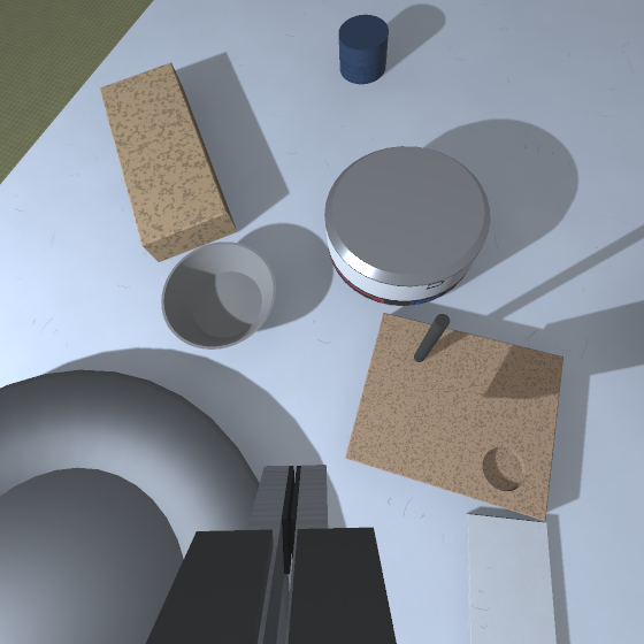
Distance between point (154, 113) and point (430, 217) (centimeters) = 19.2
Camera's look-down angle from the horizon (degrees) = 70
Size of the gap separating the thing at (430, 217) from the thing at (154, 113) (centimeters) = 5.7
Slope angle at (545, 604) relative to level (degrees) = 0
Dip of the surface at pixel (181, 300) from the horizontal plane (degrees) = 57
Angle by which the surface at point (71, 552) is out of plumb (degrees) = 90
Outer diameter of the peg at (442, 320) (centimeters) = 0.5
